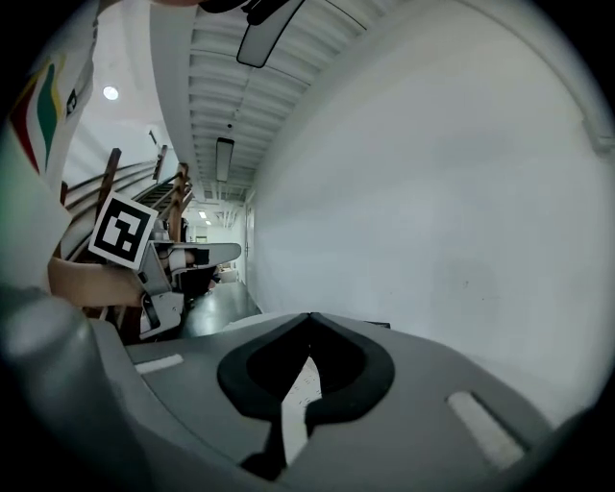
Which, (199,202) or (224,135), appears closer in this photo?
(224,135)

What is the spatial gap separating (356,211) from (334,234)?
6.98 inches

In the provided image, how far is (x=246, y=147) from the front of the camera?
2.132 m

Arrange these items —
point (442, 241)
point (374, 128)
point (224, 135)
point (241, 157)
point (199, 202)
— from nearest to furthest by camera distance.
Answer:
point (442, 241) → point (374, 128) → point (224, 135) → point (241, 157) → point (199, 202)

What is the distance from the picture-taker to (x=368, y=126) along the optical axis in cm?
55.5

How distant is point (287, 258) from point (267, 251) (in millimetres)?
650

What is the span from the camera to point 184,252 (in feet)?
0.461

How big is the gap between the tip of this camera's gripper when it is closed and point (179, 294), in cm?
15.5

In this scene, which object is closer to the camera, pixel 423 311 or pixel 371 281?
pixel 423 311

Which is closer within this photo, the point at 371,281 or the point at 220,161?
the point at 371,281

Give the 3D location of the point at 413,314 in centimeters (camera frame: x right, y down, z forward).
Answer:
(35.7, 24.8, 39.5)

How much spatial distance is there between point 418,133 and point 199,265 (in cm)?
71.0

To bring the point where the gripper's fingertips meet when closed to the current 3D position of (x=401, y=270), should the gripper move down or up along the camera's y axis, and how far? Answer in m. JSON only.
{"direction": "down", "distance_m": 0.049}

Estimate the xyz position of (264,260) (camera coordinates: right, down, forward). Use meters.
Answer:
(-0.584, 0.266, 1.921)

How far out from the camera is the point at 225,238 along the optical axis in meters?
5.048

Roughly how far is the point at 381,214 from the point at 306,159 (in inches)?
31.80

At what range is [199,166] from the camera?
250.6 cm

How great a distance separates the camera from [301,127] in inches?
45.53

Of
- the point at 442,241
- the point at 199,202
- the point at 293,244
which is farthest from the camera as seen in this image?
the point at 199,202

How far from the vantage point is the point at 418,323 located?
376 mm

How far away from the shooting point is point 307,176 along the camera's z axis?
103.1 cm

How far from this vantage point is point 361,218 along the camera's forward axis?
609 mm

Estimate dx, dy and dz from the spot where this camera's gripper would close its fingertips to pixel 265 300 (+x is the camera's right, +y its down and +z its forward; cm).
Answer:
(-56.6, 75.3, 175.6)

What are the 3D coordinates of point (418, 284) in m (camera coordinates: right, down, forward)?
(0.361, 0.142, 0.396)

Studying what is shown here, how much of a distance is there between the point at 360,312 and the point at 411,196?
0.512 m

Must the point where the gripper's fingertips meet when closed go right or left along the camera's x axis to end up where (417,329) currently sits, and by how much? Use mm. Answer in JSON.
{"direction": "right", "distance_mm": 375}

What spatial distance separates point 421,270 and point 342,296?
0.394 m
